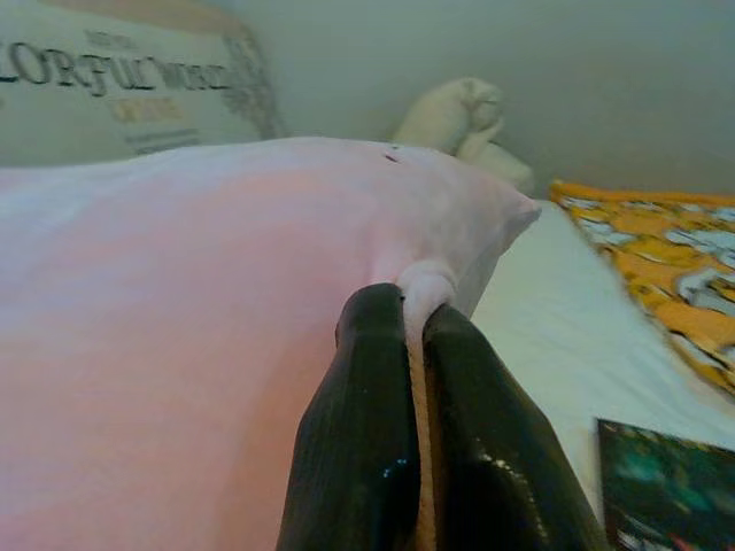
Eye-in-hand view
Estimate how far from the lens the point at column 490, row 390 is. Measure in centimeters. That's 6.5 cm.
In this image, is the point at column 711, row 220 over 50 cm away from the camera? yes
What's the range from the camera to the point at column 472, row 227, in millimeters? It's 194 mm away.
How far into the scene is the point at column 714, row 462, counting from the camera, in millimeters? Maybe 354 mm.
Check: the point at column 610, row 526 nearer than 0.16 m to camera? no
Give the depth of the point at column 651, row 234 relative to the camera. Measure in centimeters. Around 85.2 cm.
